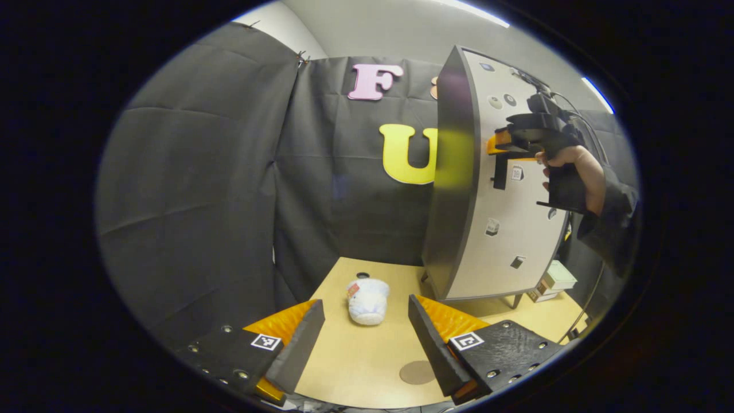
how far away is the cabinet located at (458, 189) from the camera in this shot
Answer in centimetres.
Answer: 42.8 centimetres.
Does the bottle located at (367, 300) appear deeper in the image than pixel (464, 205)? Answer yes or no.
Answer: Yes.
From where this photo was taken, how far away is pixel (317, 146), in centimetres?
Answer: About 88.8 centimetres from the camera.
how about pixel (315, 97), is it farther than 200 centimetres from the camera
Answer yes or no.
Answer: No.
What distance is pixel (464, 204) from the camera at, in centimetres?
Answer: 38.2 centimetres from the camera.
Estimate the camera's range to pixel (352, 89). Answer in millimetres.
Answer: Looks like 836 millimetres.
